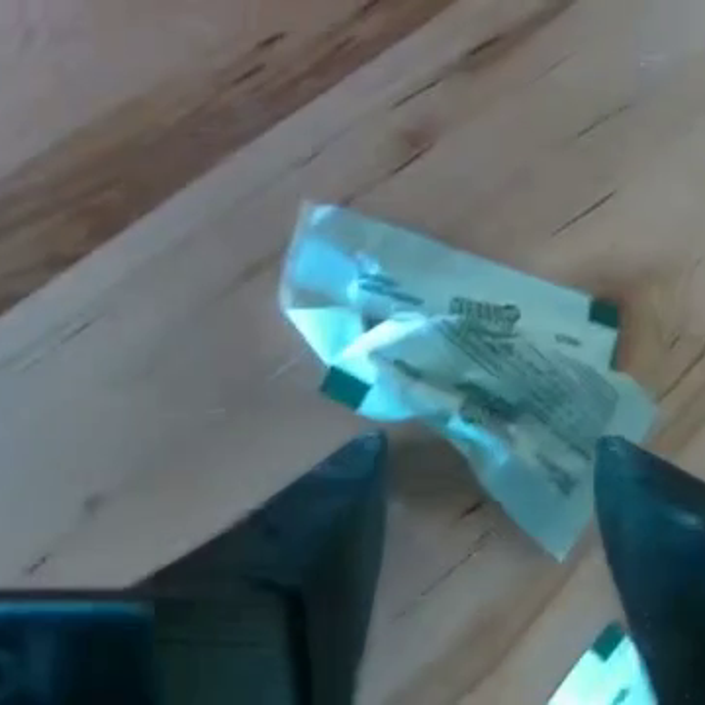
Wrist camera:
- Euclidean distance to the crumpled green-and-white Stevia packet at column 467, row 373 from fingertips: 0.020 m
